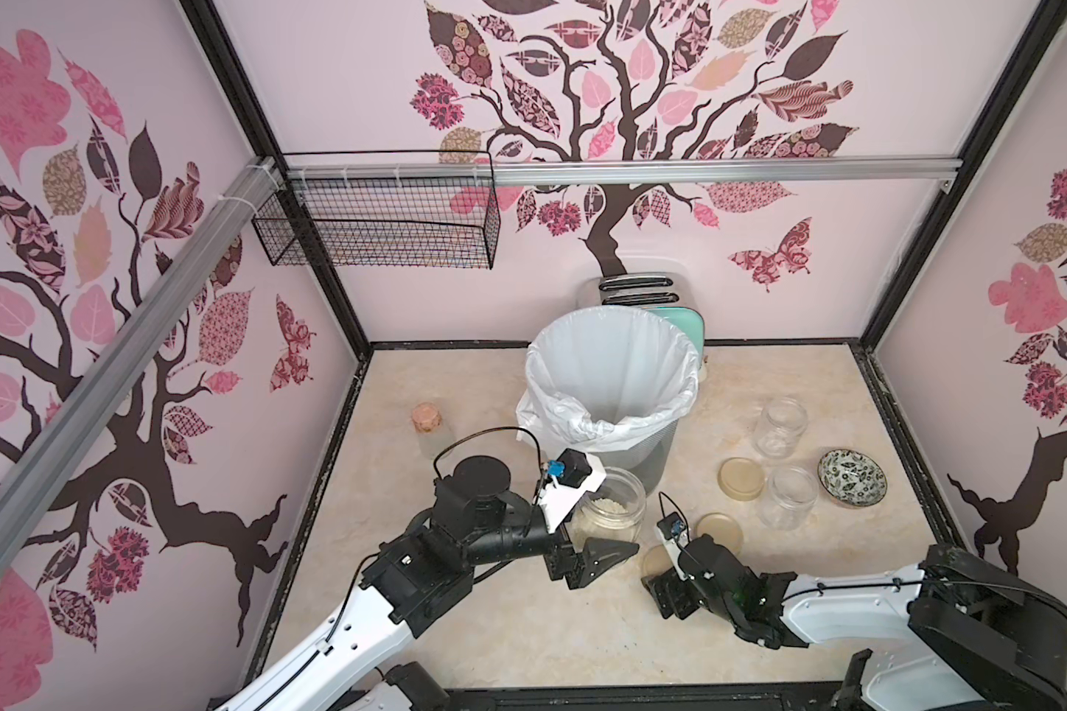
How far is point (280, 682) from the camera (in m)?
0.437
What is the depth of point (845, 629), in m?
0.571
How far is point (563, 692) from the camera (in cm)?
79.2
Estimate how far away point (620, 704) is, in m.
0.783
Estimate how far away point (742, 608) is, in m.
0.678
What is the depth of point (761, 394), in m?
1.149
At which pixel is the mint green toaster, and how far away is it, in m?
(670, 296), 1.076 m
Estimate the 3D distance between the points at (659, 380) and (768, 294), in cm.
45.9
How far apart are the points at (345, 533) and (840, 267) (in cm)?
112.6
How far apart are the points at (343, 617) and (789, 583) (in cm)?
49.3
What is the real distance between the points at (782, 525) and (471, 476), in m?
0.645
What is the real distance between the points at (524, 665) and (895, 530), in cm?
67.8
